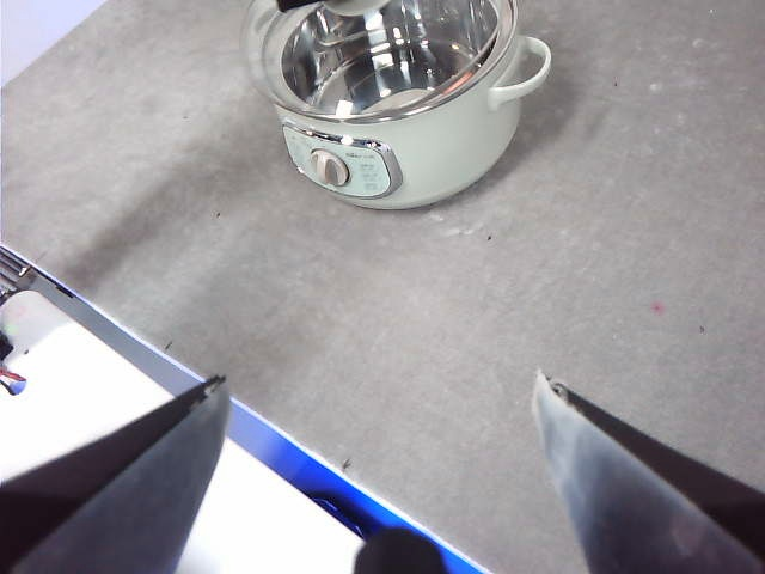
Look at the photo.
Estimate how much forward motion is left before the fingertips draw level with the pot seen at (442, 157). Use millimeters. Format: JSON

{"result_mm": 370}

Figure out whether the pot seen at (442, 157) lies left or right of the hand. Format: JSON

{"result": "right"}

